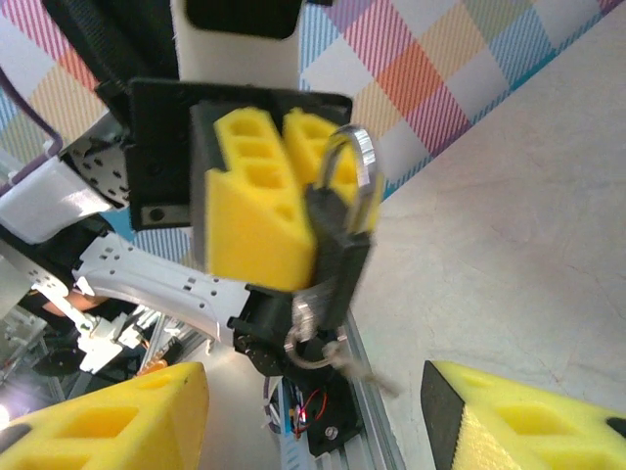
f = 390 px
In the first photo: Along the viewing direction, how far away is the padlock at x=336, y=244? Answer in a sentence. That's 0.092 meters.
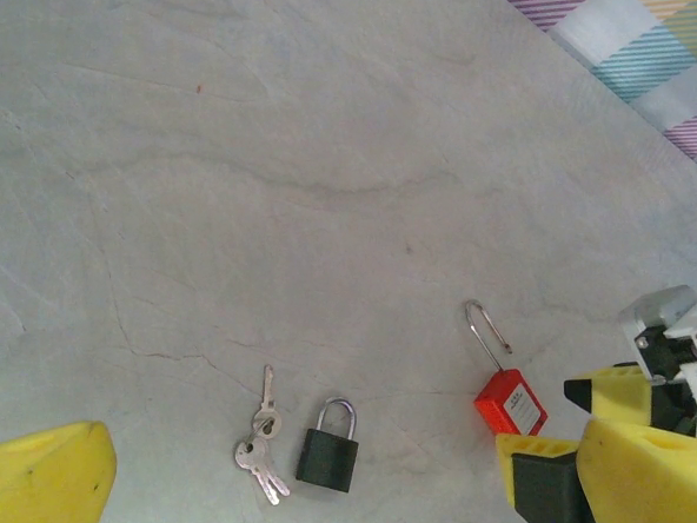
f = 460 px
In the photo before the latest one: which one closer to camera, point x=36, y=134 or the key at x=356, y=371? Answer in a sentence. The key at x=356, y=371 is closer.
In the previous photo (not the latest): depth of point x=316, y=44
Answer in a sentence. That's 0.601 meters.
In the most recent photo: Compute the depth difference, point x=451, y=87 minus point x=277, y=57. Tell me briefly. by 0.098 meters
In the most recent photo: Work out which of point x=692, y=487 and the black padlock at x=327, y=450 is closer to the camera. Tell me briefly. point x=692, y=487
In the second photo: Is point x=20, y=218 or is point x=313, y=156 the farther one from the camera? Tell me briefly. Looks like point x=313, y=156.
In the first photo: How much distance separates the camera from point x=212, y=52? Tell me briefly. Looks like 0.145 meters.
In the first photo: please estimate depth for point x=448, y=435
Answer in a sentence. The depth is 0.077 meters.
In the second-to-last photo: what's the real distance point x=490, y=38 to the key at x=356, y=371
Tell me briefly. Close to 0.571 meters.
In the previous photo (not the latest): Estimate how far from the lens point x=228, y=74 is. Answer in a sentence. It's about 0.157 meters away.
